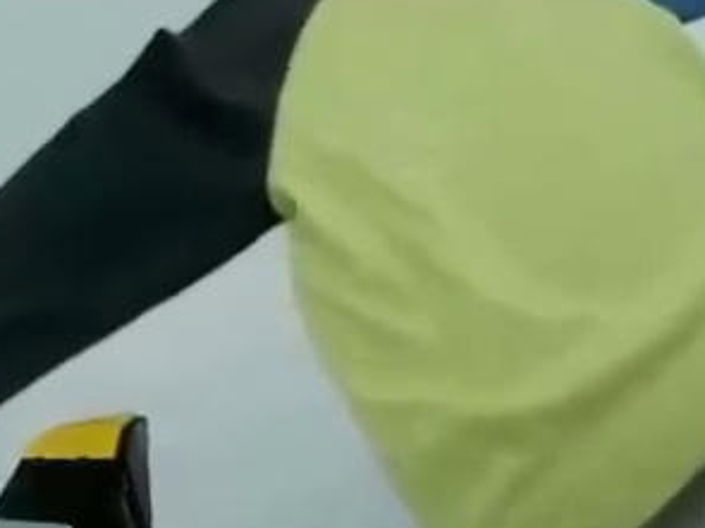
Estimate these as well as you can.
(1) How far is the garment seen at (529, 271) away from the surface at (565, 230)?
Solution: 0.033 m
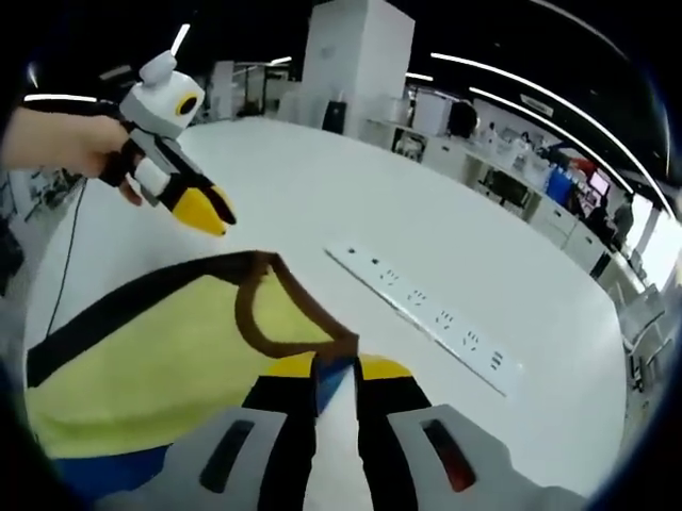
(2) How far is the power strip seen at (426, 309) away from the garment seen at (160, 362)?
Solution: 0.278 m
